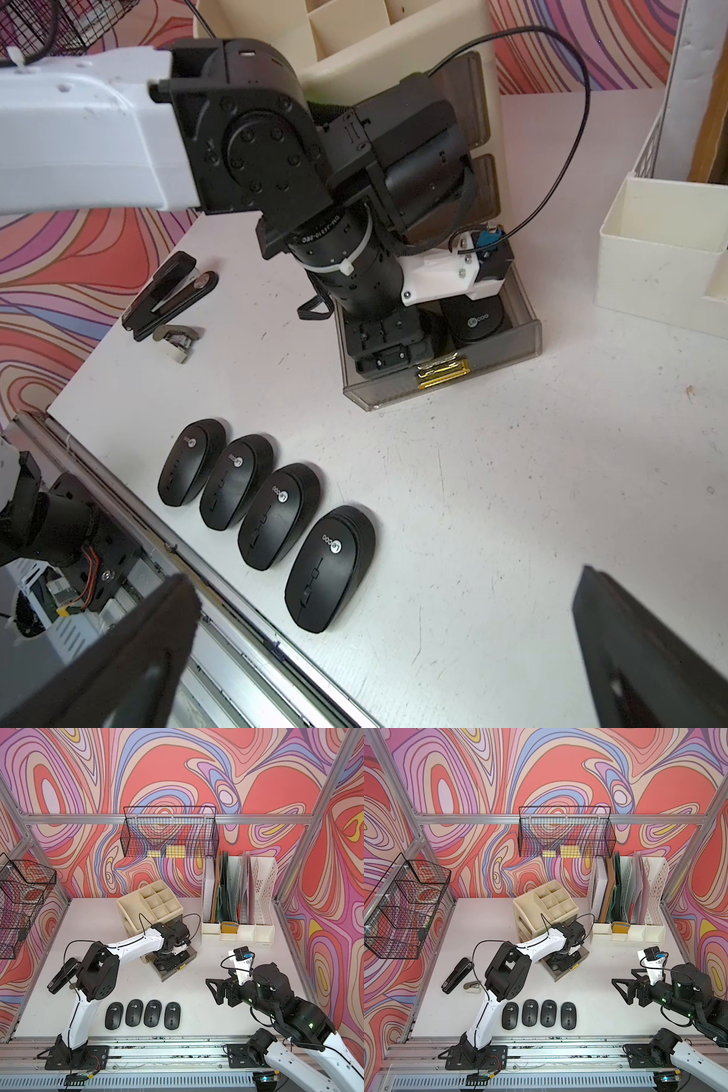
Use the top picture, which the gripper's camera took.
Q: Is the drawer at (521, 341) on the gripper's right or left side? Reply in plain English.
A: Right, as far as I can tell.
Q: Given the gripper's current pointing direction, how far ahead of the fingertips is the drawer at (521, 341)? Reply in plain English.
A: Approximately 290 millimetres.
